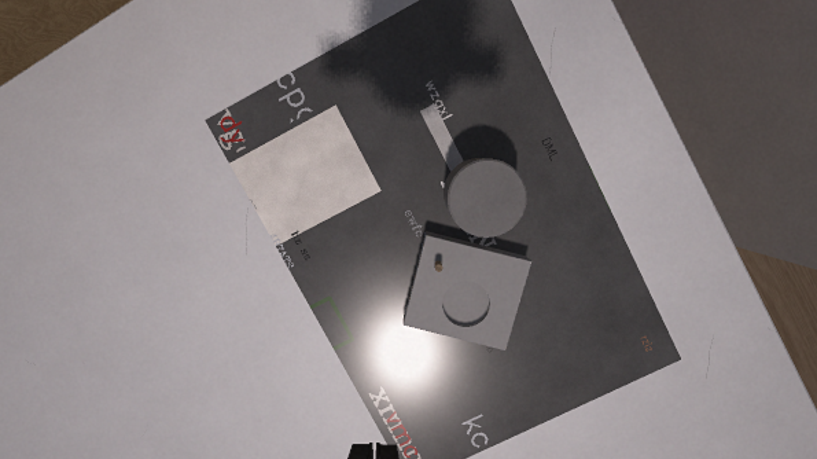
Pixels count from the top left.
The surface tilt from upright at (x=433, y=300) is 90 deg.
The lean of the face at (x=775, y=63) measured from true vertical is 0 deg.
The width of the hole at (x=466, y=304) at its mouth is 37 mm.
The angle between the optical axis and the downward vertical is 9 deg.
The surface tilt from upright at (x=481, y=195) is 90 deg.
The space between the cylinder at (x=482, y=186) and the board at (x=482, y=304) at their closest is 13 mm.
